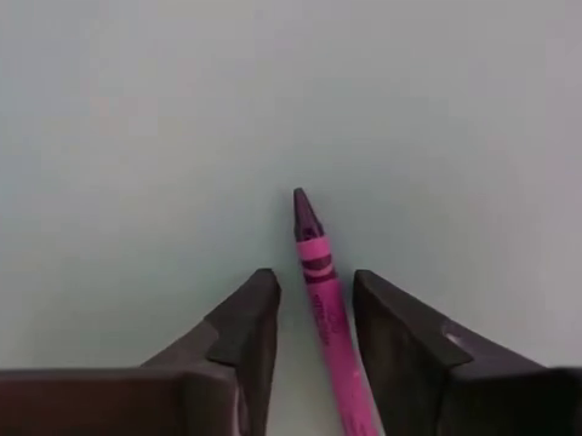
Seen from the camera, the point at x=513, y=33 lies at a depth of 94 mm.
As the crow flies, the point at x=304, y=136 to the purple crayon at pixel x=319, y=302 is 37 mm.
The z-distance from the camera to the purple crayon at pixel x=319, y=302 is 88 mm.
